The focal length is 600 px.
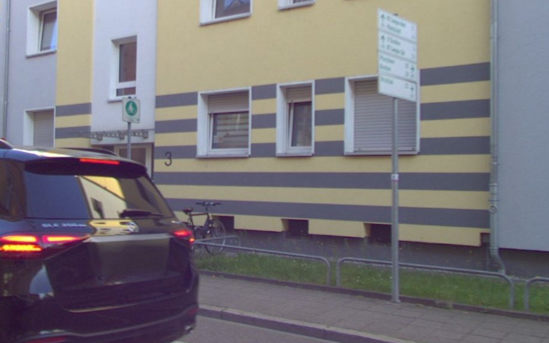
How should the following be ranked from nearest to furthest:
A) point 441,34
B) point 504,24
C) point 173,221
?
1. point 173,221
2. point 504,24
3. point 441,34

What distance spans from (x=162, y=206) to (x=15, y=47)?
13.3 metres

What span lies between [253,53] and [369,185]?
341cm

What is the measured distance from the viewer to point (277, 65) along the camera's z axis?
460 inches

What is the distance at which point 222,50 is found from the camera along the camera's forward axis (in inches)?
483

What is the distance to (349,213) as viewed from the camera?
1090 centimetres

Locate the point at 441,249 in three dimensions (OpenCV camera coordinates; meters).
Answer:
(2.62, 1.22, 10.36)

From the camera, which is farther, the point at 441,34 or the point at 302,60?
the point at 302,60

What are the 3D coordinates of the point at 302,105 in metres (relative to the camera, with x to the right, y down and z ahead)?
(0.52, -1.26, 12.07)

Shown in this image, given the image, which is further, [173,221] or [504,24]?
[504,24]

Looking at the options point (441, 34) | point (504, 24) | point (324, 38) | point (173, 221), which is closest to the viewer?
point (173, 221)

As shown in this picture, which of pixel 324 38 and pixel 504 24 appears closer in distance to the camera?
pixel 504 24

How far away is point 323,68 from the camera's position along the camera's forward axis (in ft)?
36.8

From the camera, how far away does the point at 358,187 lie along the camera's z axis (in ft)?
35.6

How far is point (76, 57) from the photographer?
14.3 meters

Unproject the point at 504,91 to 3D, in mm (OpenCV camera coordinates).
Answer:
(3405, -1178, 9848)

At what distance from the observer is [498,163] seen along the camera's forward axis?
9.71 meters

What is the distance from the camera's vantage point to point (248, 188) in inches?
467

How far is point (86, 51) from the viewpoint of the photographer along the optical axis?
14160mm

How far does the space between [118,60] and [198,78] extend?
108 inches

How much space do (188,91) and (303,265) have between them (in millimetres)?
4759

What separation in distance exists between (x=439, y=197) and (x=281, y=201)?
281 centimetres

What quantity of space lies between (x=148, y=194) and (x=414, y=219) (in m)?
6.92
